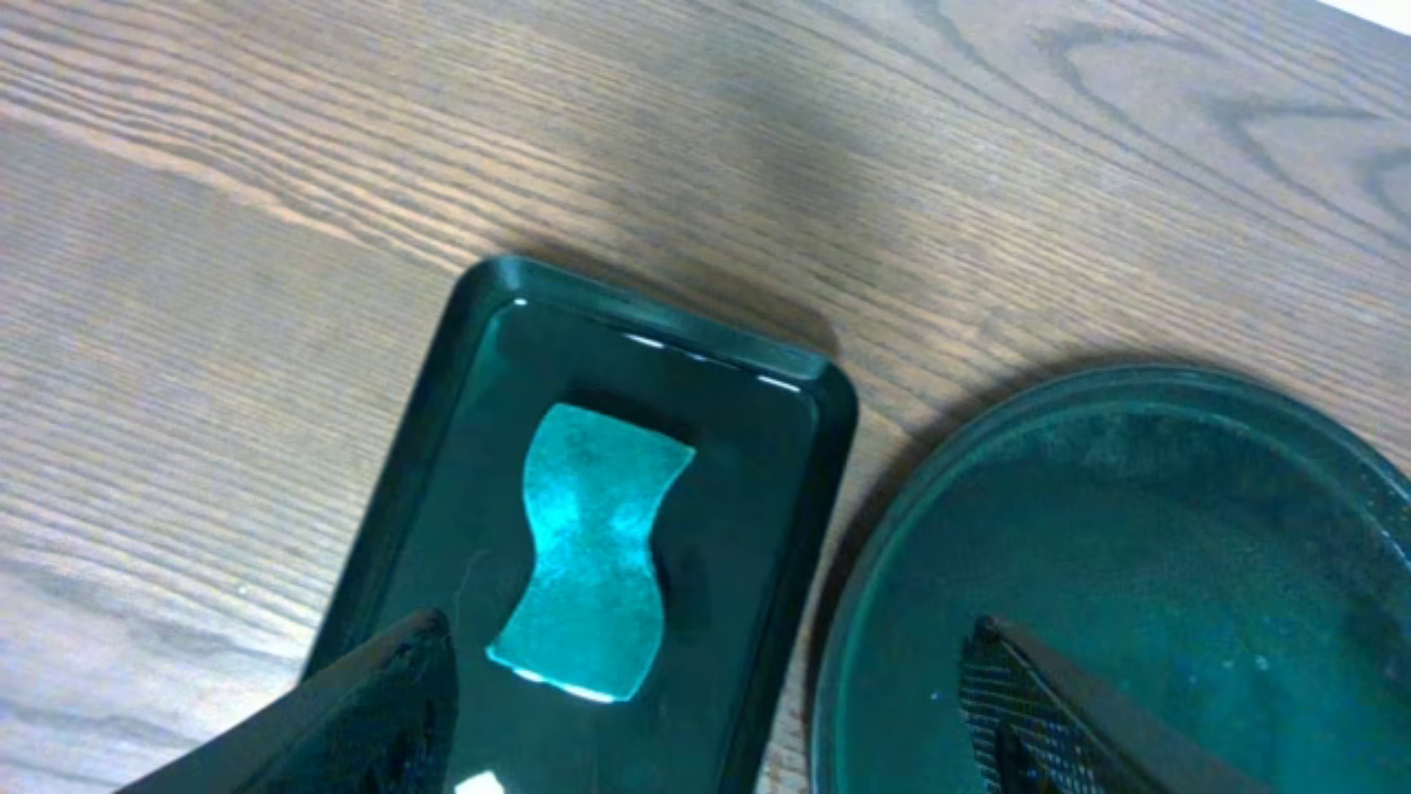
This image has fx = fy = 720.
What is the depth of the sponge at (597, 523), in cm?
30.0
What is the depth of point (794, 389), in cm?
35.8
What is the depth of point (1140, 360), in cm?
38.2
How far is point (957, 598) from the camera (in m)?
0.345
